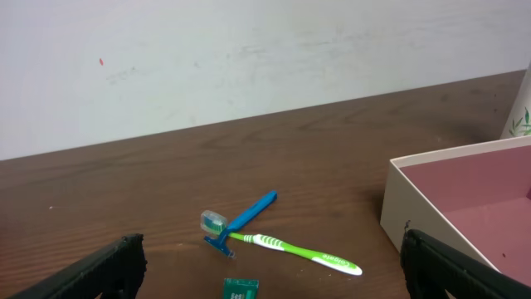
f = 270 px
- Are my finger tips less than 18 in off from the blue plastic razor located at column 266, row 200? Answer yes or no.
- Yes
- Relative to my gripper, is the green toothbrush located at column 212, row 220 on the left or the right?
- Left
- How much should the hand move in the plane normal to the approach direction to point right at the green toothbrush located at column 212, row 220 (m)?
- Left by 0.065 m and down by 0.143 m
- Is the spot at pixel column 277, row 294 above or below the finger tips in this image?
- Below
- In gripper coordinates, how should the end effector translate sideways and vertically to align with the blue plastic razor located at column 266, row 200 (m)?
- Left by 0.002 m and down by 0.146 m
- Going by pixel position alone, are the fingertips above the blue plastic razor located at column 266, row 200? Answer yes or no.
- No
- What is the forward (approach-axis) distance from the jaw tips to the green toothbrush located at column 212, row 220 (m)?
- Approx. 0.179 m
